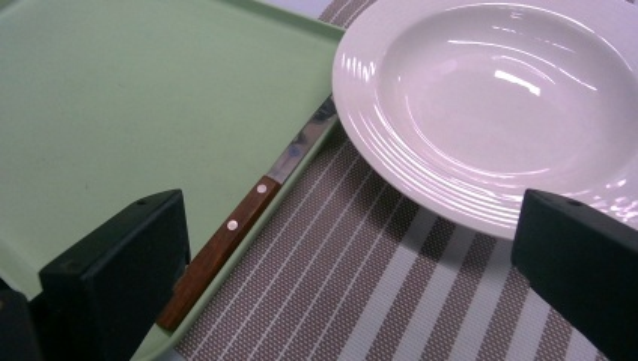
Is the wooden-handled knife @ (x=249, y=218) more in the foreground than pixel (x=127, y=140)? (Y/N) Y
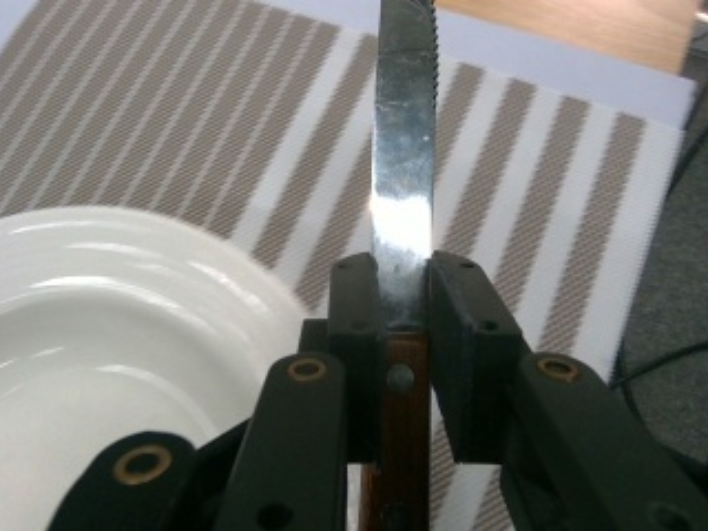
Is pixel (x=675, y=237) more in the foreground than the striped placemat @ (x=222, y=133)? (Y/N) N
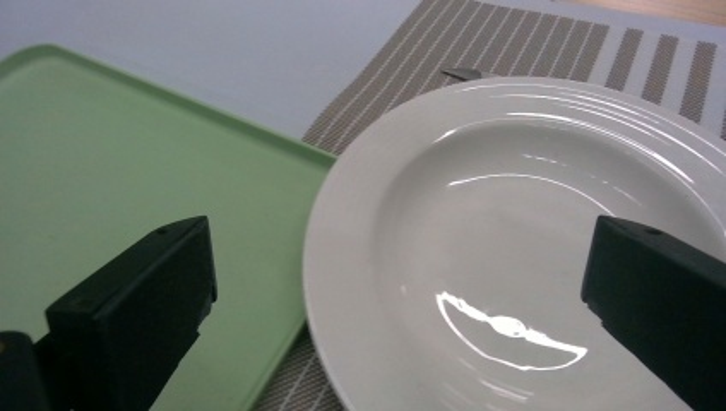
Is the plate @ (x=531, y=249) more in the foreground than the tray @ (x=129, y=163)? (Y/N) Y
